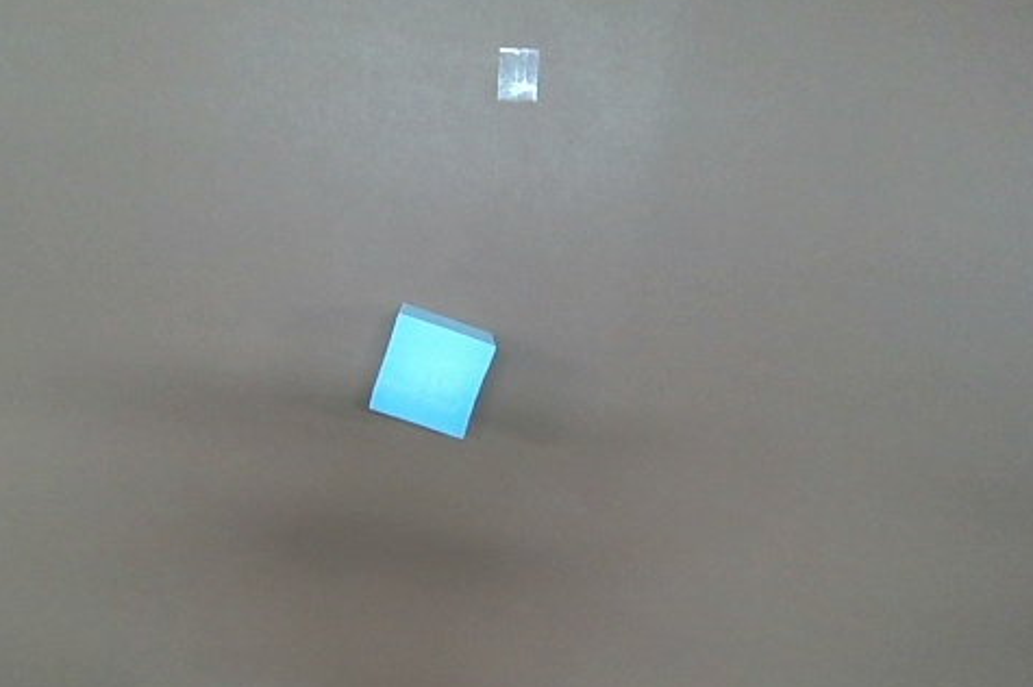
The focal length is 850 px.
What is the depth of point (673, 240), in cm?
53.0
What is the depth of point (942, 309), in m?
0.539
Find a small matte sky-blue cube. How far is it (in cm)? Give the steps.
Location: (436, 366)
Edges: (416, 422), (451, 319)
Size in pixels = √((451 - 416)² + (422 - 319)²) = 109 px
Actual size ≈ 6.6 cm
Distance from the camera = focal length · actual size / size in pixels = 850 · 6.6 / 109 = 51.5 cm
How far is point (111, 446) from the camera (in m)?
0.572
